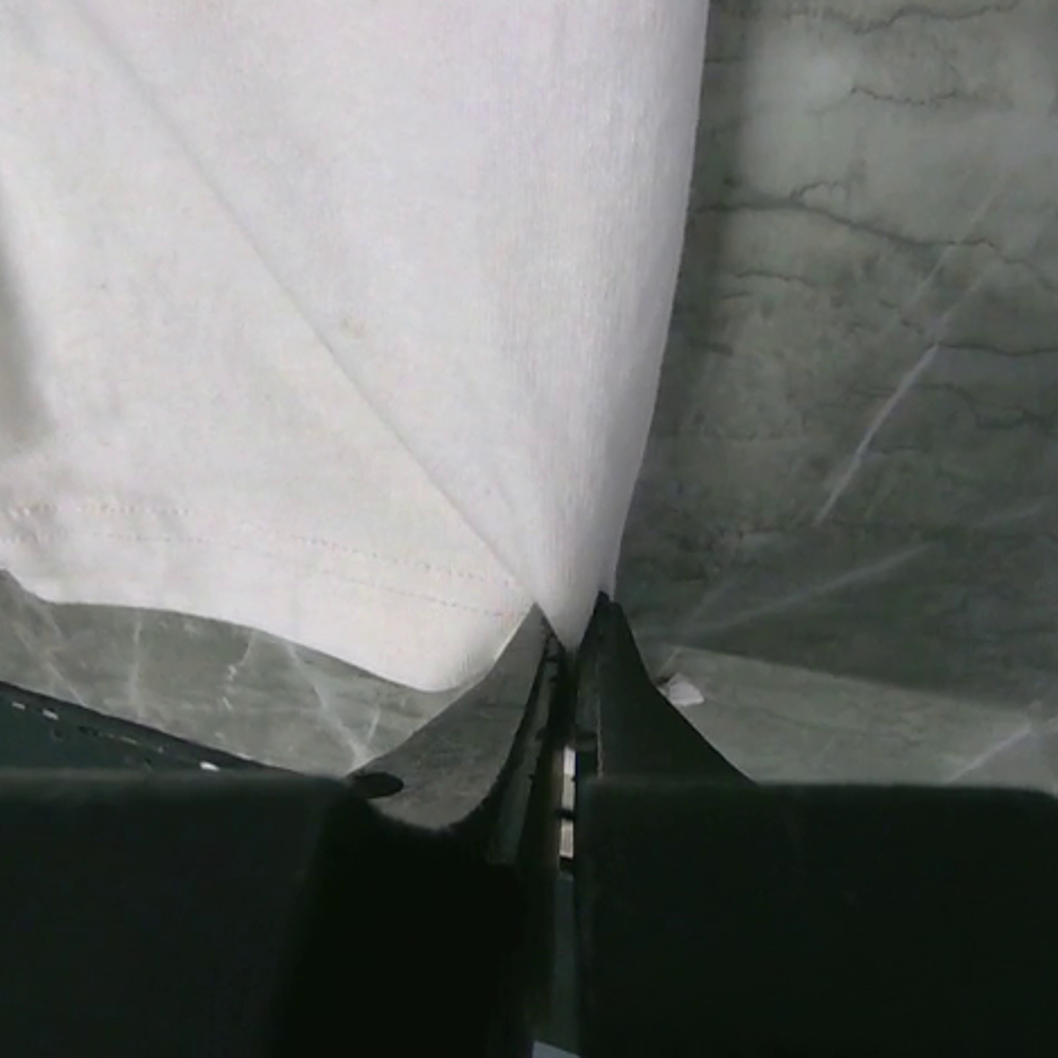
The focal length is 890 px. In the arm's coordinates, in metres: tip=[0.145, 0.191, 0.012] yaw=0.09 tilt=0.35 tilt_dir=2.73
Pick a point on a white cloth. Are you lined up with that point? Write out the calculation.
White cloth: at (274, 278)
Where the gripper would land: (587, 606)
Gap right in the image ≈ -0.046 m
Gap up in the image ≈ 0.054 m
Image right, in the arm's axes = (cos(yaw), sin(yaw)) = (cos(0.09), sin(0.09)) = (0.996, 0.090)
Image up, in the arm's axes = (-sin(yaw), cos(yaw)) = (-0.090, 0.996)
Move = gap right · image right + gap up · image up = -0.046 · (0.996, 0.090) + 0.054 · (-0.090, 0.996) = (-0.051, 0.050) m
Goal = tip + move = (0.145, 0.191) + (-0.051, 0.050) = (0.094, 0.241) m
Length of the move = √((-0.051)² + 0.050²) = 0.071 m
Lined up (within 0.02 m)? 0.071 ≥ 0.02, so no
